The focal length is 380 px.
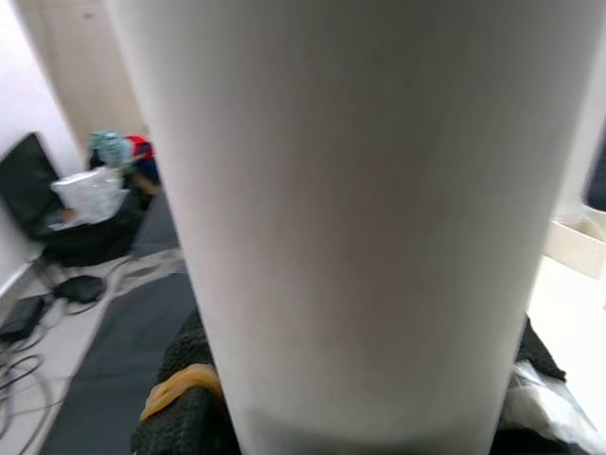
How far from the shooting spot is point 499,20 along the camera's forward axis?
0.040m

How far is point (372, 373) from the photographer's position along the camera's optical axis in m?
0.058

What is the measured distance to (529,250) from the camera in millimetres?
55

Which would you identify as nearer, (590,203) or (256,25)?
(256,25)

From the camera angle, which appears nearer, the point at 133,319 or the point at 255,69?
the point at 255,69

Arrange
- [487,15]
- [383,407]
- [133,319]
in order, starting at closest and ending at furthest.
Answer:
[487,15]
[383,407]
[133,319]

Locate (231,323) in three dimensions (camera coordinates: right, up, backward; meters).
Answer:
(-0.011, -0.016, -0.061)

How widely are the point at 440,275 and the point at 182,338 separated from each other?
0.054 metres

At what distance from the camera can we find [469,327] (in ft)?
0.182

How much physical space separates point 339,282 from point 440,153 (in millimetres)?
20

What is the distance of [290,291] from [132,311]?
0.295 meters

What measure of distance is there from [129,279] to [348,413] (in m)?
0.325

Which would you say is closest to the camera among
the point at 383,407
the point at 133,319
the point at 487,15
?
the point at 487,15

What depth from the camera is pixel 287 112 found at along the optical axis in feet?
0.146

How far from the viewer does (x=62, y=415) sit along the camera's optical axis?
0.236 meters

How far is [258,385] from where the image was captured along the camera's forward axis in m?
0.064

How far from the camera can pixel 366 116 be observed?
4.4 cm

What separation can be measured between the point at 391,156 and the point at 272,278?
0.073 ft

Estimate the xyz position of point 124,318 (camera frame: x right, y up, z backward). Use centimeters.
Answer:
(-13.8, -7.7, -30.2)

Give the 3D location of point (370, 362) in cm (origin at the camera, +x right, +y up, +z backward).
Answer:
(1.0, -2.1, -5.7)

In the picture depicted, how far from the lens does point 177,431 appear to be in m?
0.064

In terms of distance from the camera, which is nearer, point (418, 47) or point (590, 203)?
point (418, 47)

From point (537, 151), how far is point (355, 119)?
0.024 m
